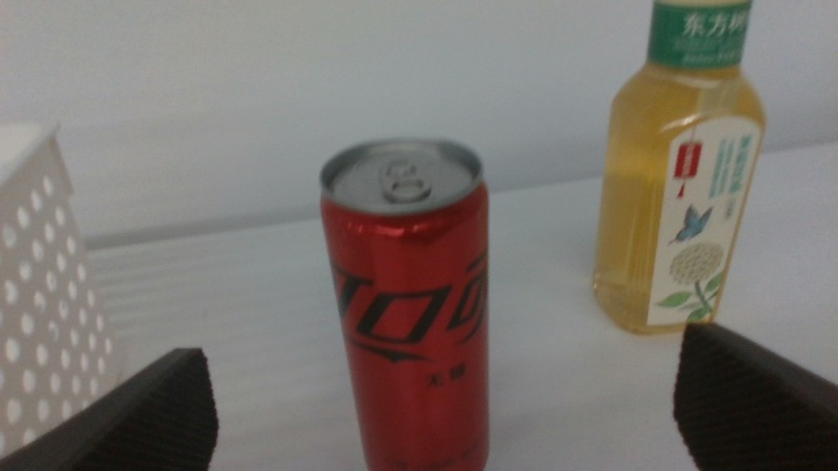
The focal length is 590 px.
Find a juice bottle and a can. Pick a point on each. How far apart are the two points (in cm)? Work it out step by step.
Juice bottle: pixel (681, 170), depth ≈ 27.5 cm
Can: pixel (409, 326), depth ≈ 19.6 cm
Offset across the image ≈ 13.8 cm
Depth offset = 27.5 - 19.6 = 7.9 cm
Distance = √(offset across the image² + depth offset²) = √(13.8² + 7.9²) = 15.9 cm
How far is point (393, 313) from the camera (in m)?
0.193
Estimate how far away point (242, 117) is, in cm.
45.2
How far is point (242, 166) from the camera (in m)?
0.474
